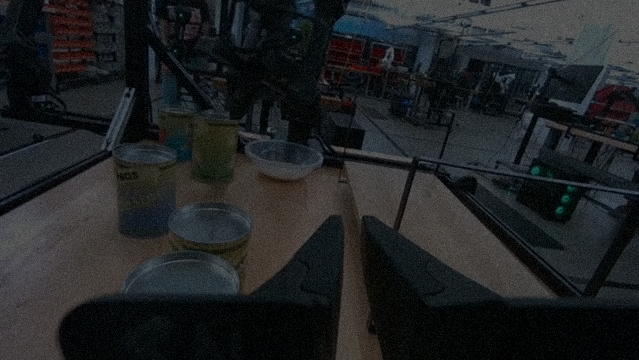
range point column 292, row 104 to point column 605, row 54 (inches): 168
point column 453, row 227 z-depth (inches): 19
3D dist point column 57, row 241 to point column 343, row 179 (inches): 19
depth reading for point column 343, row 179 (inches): 28
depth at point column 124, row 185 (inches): 14
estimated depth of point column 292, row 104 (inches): 28
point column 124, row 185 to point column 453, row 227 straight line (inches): 17
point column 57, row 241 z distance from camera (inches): 14
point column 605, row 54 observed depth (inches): 134
